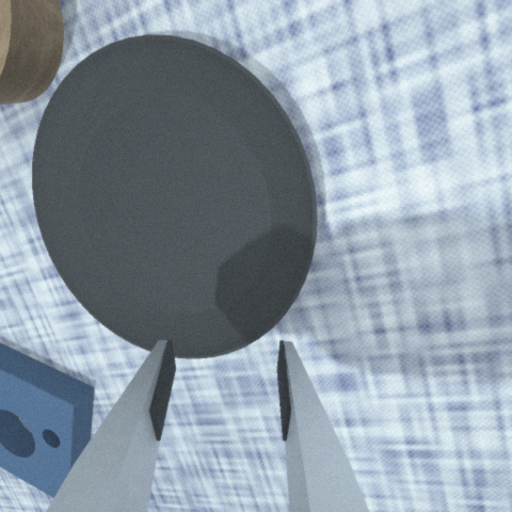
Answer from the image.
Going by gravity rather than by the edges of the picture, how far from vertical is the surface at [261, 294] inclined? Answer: 69°
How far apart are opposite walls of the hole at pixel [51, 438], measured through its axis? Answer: 1.4 cm
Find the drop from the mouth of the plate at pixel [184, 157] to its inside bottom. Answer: 0.8 cm
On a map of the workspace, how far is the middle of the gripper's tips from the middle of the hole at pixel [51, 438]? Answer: 16.1 cm
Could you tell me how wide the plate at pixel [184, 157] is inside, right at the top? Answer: 14.0 cm
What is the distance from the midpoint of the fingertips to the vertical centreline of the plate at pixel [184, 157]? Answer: 6.4 cm
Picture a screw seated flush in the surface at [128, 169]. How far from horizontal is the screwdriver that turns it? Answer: 90°
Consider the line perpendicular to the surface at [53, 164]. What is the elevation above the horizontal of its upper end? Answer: 67°
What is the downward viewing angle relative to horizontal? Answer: 66°
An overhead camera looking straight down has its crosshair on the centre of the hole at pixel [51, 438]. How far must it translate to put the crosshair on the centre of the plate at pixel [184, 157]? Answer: 16.9 cm
